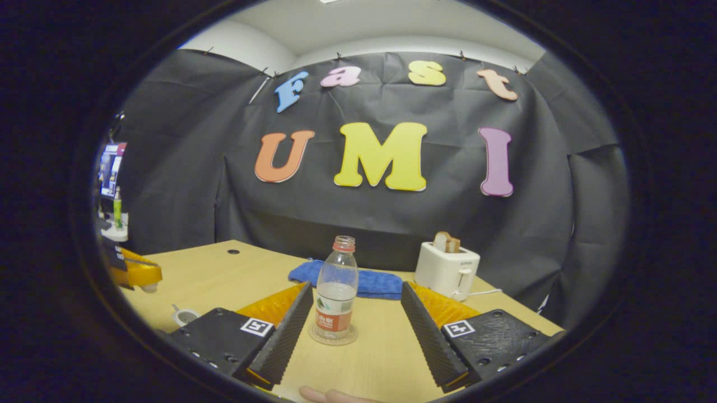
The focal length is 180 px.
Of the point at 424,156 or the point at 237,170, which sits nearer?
the point at 424,156

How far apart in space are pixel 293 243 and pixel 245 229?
1.118 ft

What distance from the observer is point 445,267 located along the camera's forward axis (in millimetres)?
387

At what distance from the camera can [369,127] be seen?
2.268 ft

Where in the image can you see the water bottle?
(336,290)

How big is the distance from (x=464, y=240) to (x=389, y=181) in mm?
384

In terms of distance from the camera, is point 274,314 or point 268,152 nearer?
point 274,314

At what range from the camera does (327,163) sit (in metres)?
0.73

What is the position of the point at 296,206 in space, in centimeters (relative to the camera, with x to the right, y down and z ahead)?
(-26.7, 0.2, 73.2)

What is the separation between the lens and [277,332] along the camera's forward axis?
6.3 cm

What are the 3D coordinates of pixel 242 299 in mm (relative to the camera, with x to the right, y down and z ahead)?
(-289, 263, 314)

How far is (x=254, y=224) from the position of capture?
31.48 inches

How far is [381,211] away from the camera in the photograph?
64.6 cm

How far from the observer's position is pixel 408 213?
621mm

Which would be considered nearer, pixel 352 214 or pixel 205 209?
pixel 352 214

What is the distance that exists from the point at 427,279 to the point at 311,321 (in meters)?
0.35

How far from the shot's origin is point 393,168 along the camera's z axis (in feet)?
2.12

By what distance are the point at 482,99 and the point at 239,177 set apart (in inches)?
52.11

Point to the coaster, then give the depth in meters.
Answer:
[333, 337], 0.232 meters
